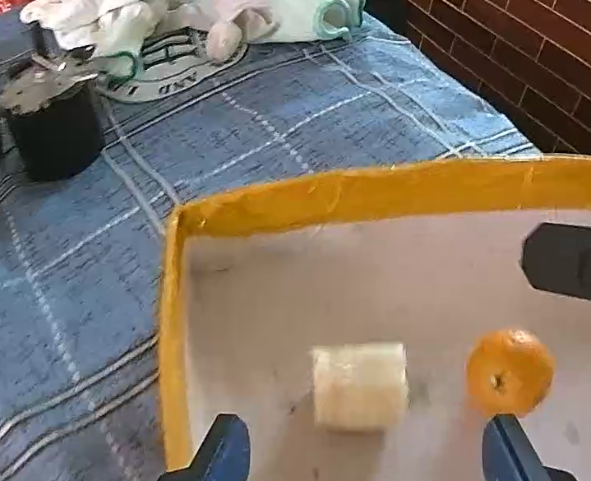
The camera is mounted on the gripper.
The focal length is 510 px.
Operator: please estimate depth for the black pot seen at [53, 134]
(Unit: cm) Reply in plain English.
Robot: Somewhere near 25.8cm.
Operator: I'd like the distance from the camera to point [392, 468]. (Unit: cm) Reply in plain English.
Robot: About 17.1cm.
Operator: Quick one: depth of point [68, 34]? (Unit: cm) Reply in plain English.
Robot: Close to 35.7cm.
